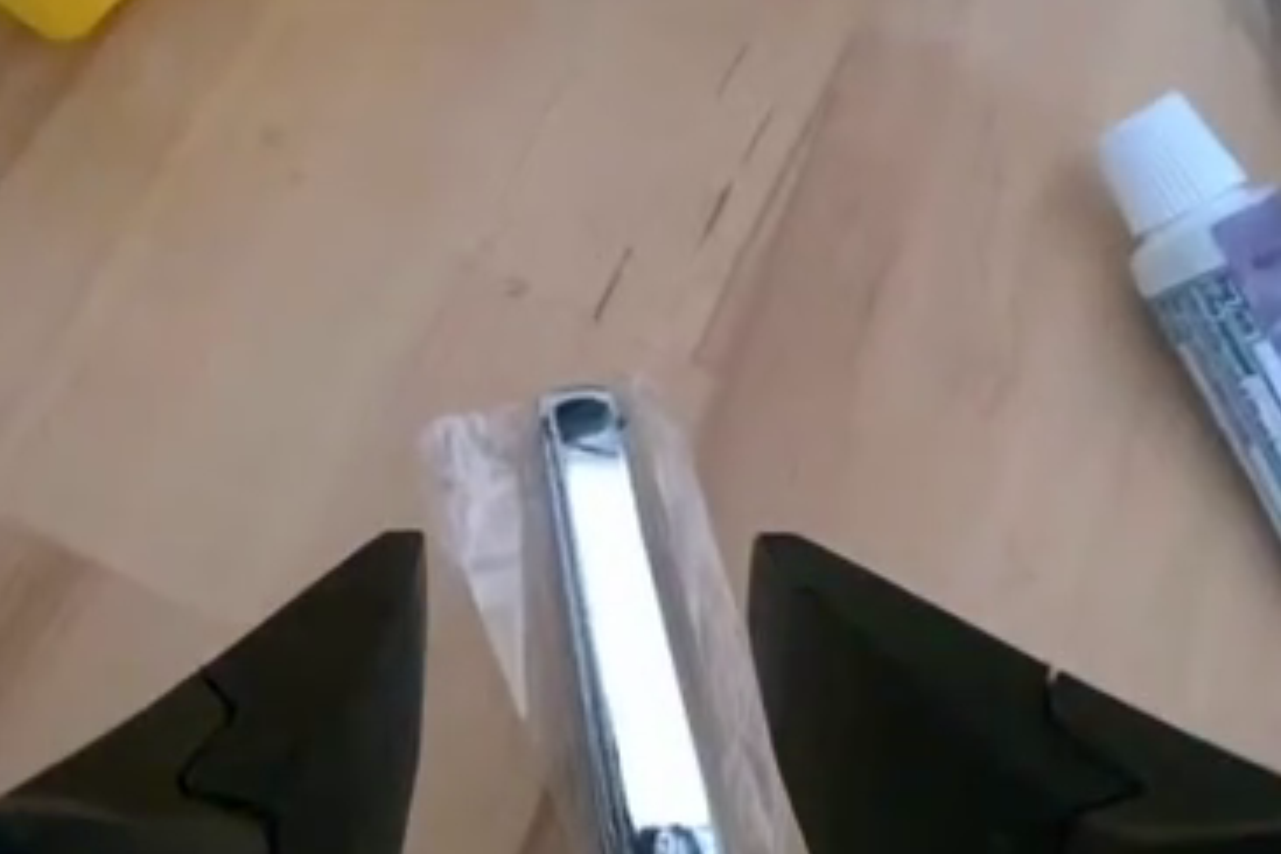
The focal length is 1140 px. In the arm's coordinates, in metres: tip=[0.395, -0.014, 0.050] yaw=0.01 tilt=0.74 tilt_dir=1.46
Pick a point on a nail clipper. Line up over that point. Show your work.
Nail clipper: at (621, 684)
Where the gripper would land: (523, 675)
Offset right in the picture ≈ 0.012 m
Offset up in the picture ≈ -0.002 m
Picture right, in the arm's axes = (cos(yaw), sin(yaw)) = (cos(0.01), sin(0.01)) = (1.000, 0.010)
Picture up, in the arm's axes = (-sin(yaw), cos(yaw)) = (-0.010, 1.000)
Move = offset right * picture right + offset up * picture up = 0.012 * (1.000, 0.010) + (-0.002) * (-0.010, 1.000) = (0.012, -0.002) m
Goal = tip + move = (0.395, -0.014) + (0.012, -0.002) = (0.407, -0.016) m
Distance to move = sqrt(0.012^2 + (-0.002)^2) = 0.012 m
Lined up before moving (within 0.02 m)? 0.012 < 0.02, so yes
